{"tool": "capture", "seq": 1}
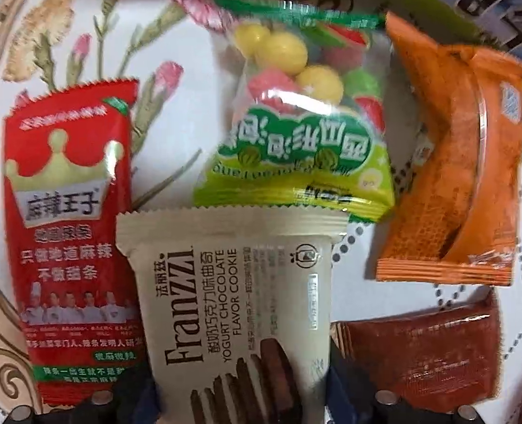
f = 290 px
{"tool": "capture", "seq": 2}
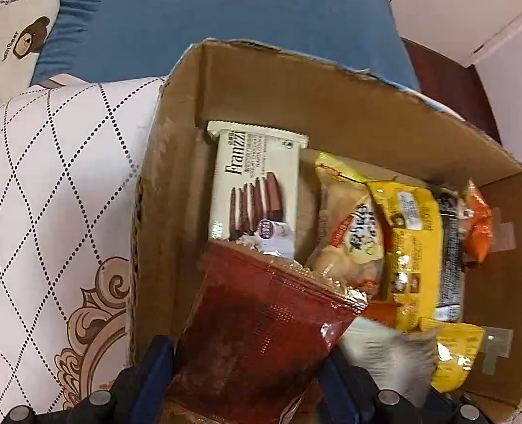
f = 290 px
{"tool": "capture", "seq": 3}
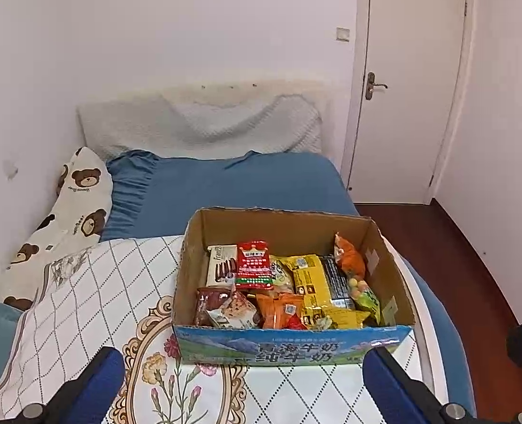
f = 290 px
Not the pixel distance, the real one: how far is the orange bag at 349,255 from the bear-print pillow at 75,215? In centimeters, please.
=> approx. 136.1 cm
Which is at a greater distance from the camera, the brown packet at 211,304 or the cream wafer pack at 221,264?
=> the cream wafer pack
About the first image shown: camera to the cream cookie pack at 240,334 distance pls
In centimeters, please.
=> approx. 8.0 cm
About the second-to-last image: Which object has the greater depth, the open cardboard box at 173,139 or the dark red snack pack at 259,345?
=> the open cardboard box
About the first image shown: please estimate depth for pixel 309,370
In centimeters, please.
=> approx. 8.0 cm
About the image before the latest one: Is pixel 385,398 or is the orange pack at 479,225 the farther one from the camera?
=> the orange pack at 479,225
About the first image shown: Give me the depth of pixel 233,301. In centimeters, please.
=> approx. 8.0 cm
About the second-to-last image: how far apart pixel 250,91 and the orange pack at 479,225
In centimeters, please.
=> approx. 25.3 cm
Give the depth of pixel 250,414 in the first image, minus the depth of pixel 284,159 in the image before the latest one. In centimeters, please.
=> -15.9 cm
